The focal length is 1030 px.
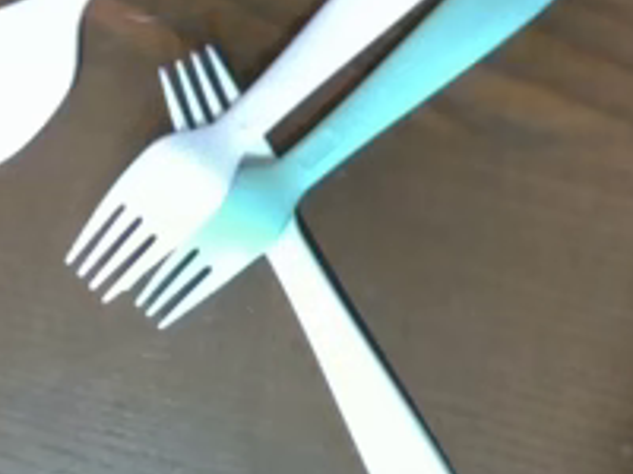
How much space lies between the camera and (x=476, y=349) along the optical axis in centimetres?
30.7

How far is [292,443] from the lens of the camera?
29.9 cm

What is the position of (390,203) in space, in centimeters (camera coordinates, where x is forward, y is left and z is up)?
(30.8, -2.2, 0.9)

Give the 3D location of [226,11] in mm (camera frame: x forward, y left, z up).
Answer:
(308, 27, 66)

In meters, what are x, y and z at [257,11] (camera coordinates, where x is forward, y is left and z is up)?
(0.309, 0.018, 0.066)

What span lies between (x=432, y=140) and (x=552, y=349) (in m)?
0.072

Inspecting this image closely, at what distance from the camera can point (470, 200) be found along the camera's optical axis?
0.310m

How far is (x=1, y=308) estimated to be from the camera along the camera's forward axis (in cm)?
29.5

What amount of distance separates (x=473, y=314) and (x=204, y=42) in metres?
0.113

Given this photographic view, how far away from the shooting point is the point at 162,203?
283 millimetres

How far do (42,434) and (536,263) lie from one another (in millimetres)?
154

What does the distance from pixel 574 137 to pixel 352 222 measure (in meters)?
0.072

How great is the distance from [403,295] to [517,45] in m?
0.082

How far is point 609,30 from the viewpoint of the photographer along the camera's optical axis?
0.319 meters

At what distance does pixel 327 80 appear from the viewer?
30.8cm

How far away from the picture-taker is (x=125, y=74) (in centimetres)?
30.4

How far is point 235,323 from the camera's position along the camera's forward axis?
30.1cm

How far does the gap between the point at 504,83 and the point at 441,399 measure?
0.316 feet
